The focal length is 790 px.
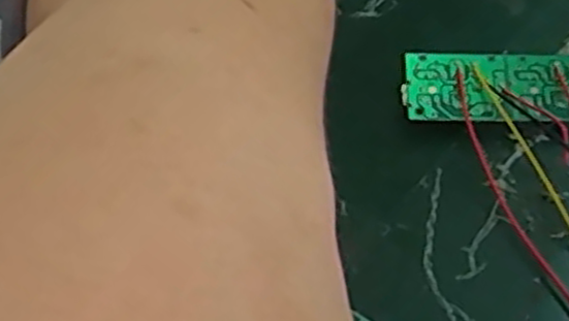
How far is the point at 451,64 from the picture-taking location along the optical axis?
267 millimetres

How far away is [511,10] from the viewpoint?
1.084 feet

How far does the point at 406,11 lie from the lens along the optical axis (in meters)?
0.331

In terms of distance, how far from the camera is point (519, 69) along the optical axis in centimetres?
26.7
